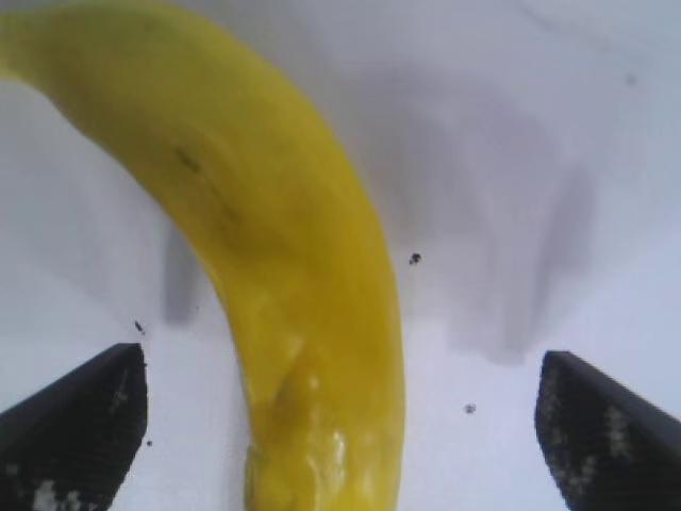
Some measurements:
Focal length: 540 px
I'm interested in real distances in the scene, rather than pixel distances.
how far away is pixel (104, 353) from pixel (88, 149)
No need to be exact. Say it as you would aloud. five centimetres
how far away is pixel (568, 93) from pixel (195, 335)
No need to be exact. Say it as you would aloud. eleven centimetres
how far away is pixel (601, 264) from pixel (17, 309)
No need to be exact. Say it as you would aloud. fifteen centimetres
